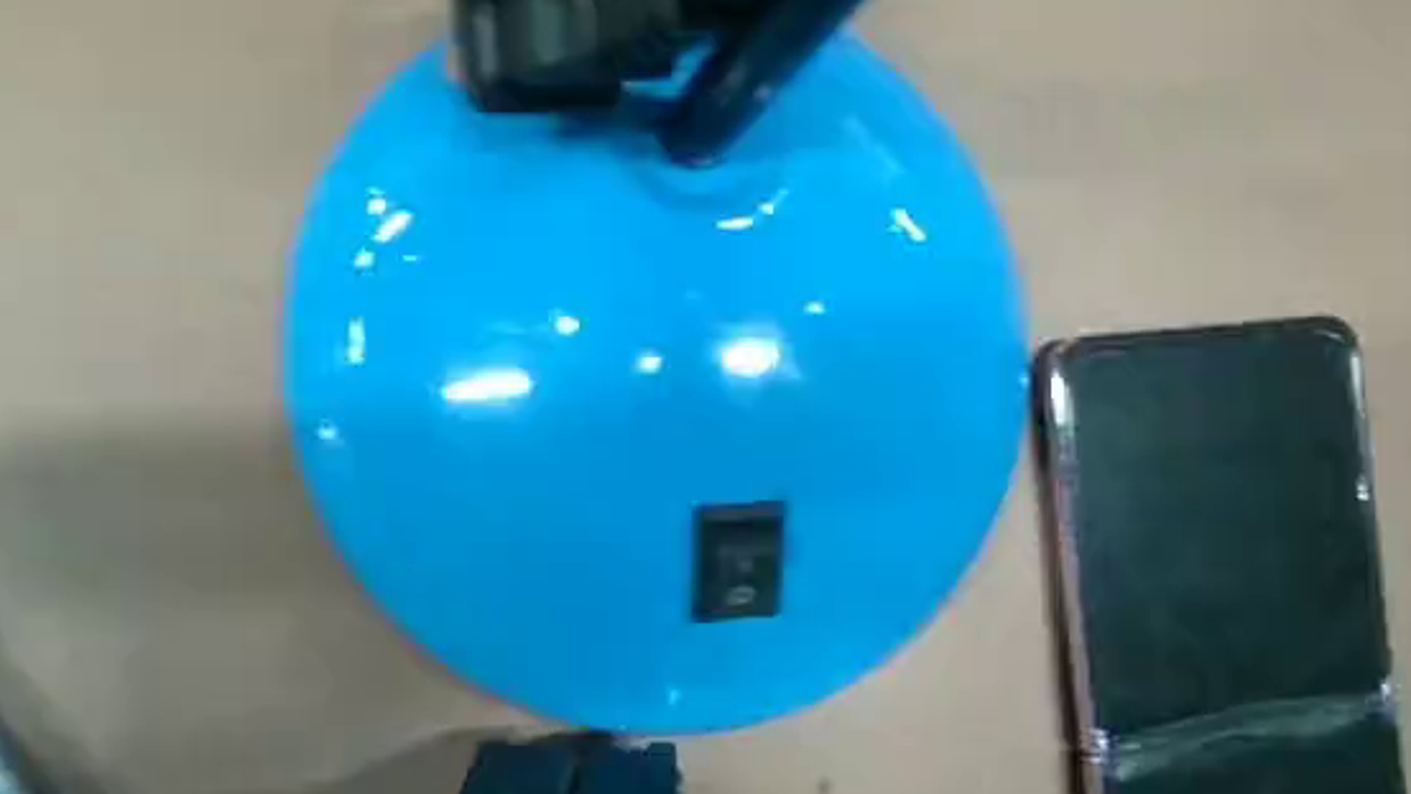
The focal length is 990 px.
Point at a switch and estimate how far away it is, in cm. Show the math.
Location: (736, 562)
Endpoints: (695, 559), (782, 563)
Size in pixels = √((782 - 695)² + (563 - 559)²) = 87 px
Actual size ≈ 1.4 cm
Depth = focal length · actual size / size in pixels = 990 · 1.4 / 87 = 15.9 cm
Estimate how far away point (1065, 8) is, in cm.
20.5
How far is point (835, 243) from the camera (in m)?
0.183
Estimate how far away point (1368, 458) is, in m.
0.212
